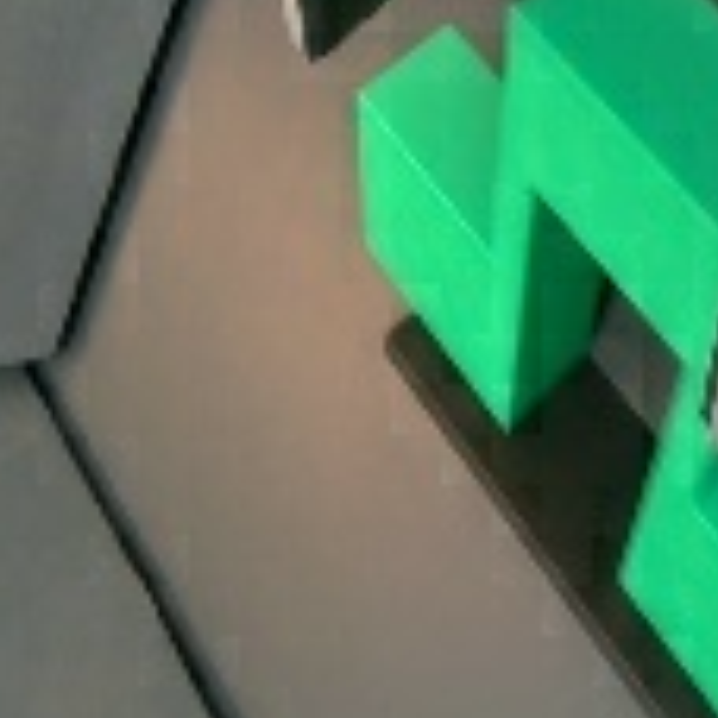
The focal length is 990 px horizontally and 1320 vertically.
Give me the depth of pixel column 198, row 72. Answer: Looking through the camera, pixel column 198, row 72 is about 14.4 inches away.
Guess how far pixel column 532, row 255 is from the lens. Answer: By my estimate, pixel column 532, row 255 is 8.2 inches from the camera.
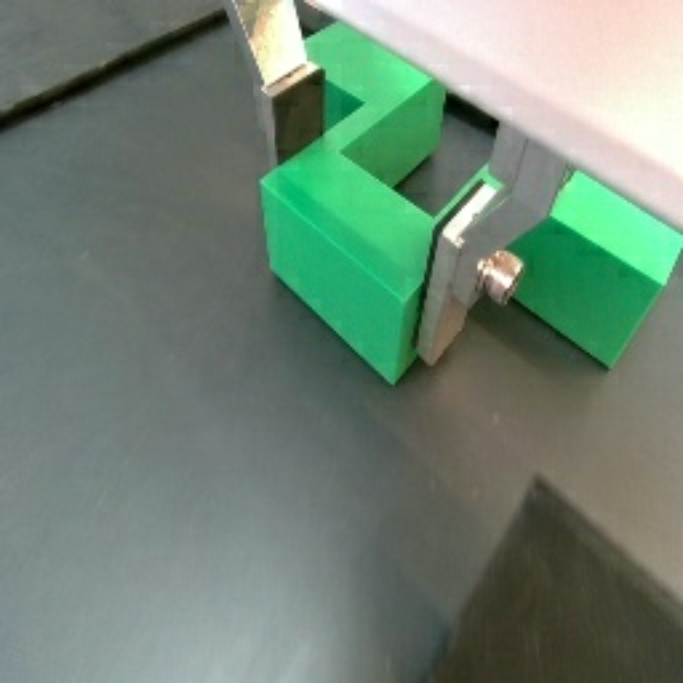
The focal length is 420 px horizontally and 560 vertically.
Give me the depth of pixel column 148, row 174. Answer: Looking through the camera, pixel column 148, row 174 is about 7.8 inches away.
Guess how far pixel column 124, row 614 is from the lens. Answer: By my estimate, pixel column 124, row 614 is 4.1 inches from the camera.
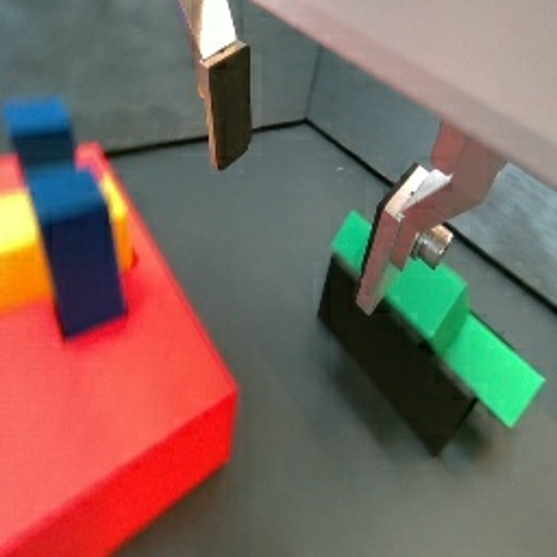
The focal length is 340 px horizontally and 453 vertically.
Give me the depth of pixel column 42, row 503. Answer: Looking through the camera, pixel column 42, row 503 is about 5.0 inches away.
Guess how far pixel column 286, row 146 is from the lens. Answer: By my estimate, pixel column 286, row 146 is 19.8 inches from the camera.
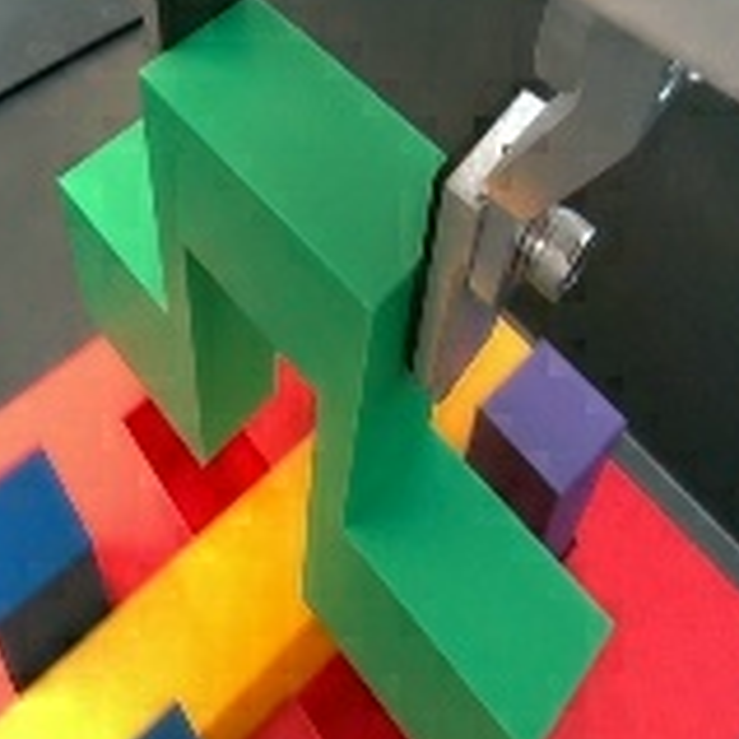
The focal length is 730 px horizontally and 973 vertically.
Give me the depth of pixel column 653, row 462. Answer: Looking through the camera, pixel column 653, row 462 is about 13.6 inches away.
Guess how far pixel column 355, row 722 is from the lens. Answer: By my estimate, pixel column 355, row 722 is 9.9 inches from the camera.
